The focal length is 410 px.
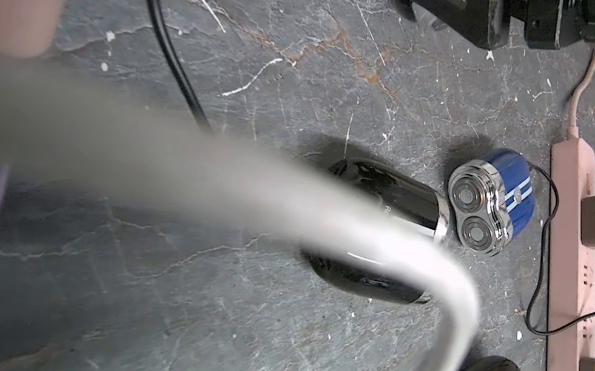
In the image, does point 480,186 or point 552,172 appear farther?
point 552,172

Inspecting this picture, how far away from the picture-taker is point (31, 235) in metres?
0.132

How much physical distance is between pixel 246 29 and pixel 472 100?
6.53 inches

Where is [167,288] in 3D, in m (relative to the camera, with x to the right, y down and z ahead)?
(-0.041, 0.033, 0.148)

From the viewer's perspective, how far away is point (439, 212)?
182mm

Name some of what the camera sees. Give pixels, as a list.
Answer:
- smooth white cable [447,313]

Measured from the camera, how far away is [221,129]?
165 mm

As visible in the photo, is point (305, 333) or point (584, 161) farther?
point (584, 161)

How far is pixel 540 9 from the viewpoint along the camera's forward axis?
0.501ft

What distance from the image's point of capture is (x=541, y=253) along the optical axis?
29.8cm

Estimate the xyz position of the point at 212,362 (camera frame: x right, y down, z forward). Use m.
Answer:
(-0.029, 0.060, 0.153)

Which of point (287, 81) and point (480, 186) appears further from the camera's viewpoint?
point (480, 186)

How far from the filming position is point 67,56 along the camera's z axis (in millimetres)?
143

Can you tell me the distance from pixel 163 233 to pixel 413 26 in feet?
0.575

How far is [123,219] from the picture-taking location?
0.144 m

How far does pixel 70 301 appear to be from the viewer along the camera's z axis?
0.441ft
